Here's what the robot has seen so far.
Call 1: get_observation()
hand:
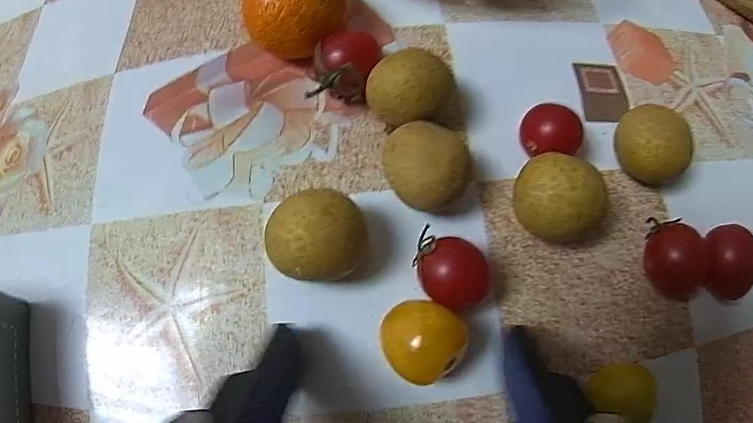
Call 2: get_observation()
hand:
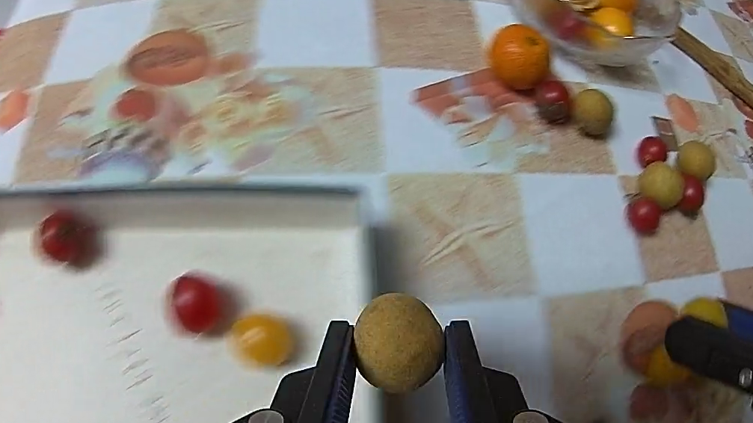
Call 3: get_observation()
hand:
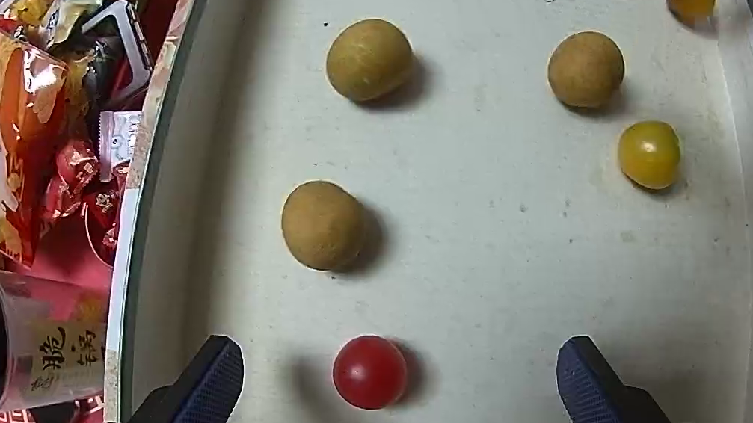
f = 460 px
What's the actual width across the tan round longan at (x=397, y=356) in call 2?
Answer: 0.9 inches
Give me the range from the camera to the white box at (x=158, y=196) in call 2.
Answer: 6.4 inches
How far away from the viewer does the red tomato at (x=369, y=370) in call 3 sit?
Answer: 4.6 inches
